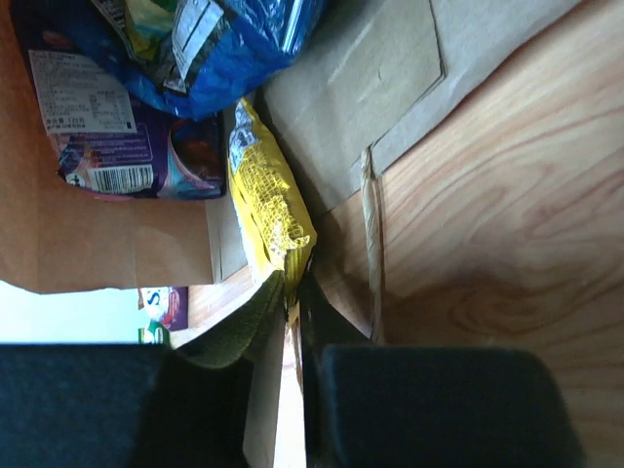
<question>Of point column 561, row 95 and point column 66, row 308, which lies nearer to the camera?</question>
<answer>Point column 561, row 95</answer>
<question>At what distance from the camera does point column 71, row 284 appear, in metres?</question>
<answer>Approx. 0.233 meters</answer>
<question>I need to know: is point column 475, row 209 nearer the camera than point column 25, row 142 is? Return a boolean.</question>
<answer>True</answer>
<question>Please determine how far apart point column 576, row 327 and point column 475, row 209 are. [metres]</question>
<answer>Approx. 0.034 meters</answer>
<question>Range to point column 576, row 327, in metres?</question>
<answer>Approx. 0.075 meters</answer>
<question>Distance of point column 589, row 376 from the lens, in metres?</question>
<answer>Approx. 0.073 meters</answer>
